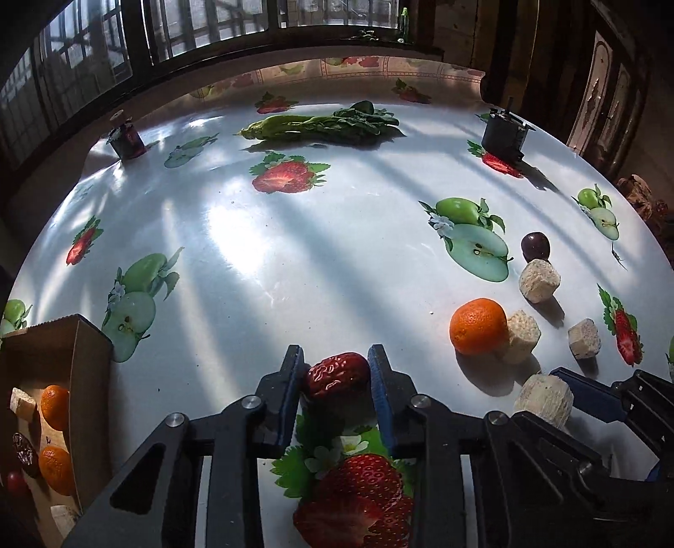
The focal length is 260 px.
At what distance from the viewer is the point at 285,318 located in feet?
0.465

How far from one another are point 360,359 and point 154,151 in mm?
456

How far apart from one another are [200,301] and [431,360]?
5.57 inches

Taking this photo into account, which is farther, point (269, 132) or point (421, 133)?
point (421, 133)

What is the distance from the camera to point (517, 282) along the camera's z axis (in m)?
0.153

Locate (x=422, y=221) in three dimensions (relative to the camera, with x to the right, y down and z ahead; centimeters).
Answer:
(6.5, -4.7, 18.5)

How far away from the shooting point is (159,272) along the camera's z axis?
0.535ft

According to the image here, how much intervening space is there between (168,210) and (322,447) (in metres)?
0.239

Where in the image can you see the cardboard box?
(91, 380)

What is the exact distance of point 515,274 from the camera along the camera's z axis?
15.7 centimetres

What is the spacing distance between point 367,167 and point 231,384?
215 mm

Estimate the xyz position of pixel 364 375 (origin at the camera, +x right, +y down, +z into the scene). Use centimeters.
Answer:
(1.2, 4.0, 10.8)

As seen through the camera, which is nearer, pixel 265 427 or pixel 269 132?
pixel 265 427

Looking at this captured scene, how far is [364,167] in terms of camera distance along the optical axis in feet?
0.754

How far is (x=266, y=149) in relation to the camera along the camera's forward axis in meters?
0.262

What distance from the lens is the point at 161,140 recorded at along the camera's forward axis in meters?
0.341

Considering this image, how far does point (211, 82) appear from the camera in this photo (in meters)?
0.344

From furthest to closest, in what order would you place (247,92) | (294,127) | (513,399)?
(247,92) > (294,127) > (513,399)
